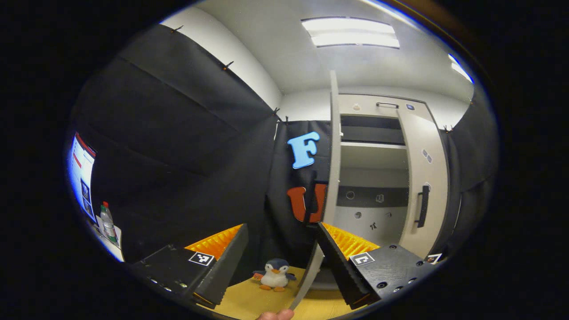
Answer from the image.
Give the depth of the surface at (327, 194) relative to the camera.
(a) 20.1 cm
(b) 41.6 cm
(a)

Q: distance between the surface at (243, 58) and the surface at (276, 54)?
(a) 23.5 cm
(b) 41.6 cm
(b)

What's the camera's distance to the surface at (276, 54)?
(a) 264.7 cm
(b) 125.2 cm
(b)

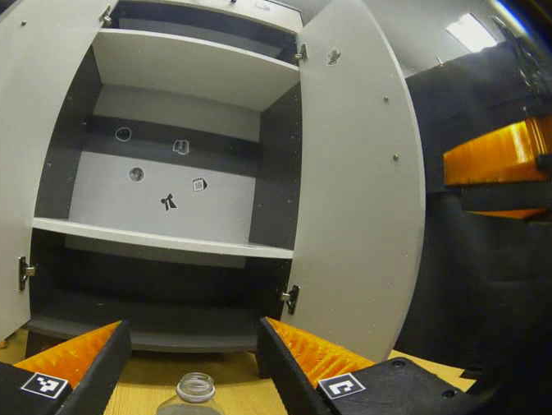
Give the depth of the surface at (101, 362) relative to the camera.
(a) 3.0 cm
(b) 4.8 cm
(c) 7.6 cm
(c)

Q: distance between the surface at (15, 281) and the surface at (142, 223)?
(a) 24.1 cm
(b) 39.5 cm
(b)

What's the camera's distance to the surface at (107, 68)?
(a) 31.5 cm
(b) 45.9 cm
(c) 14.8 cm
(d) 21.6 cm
(b)

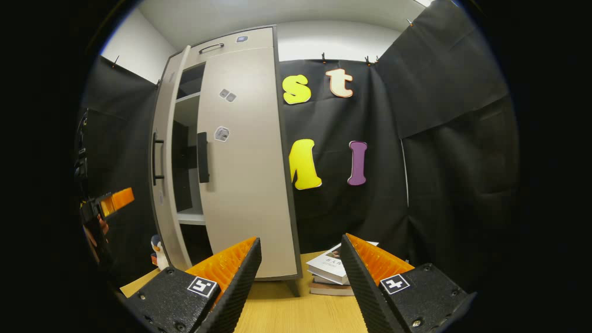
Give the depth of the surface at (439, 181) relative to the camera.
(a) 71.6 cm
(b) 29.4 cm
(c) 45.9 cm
(a)

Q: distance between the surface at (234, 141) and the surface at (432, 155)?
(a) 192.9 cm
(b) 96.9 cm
(b)

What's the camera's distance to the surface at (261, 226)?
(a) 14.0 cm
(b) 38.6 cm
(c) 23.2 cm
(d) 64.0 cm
(b)

